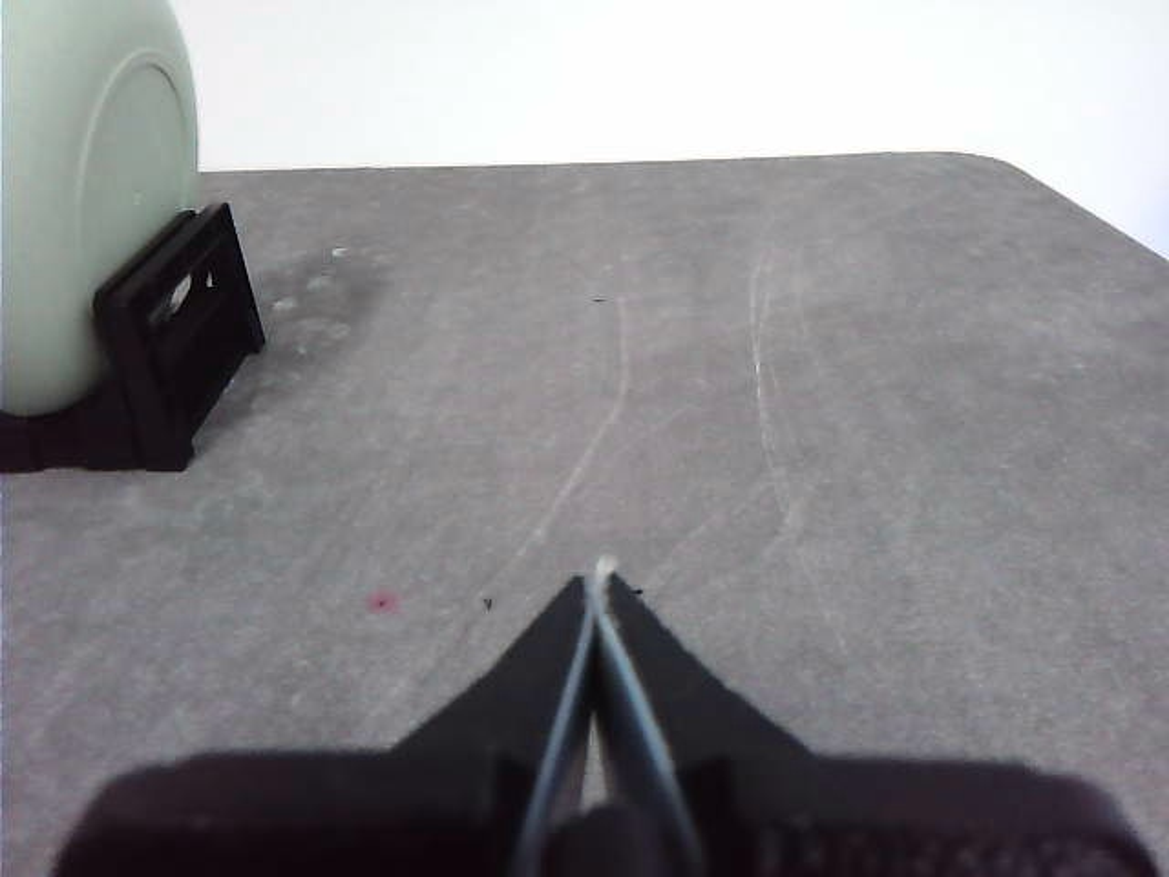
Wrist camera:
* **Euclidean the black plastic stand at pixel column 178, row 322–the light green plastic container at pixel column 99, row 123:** 0.087 meters
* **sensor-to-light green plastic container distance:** 0.299 meters
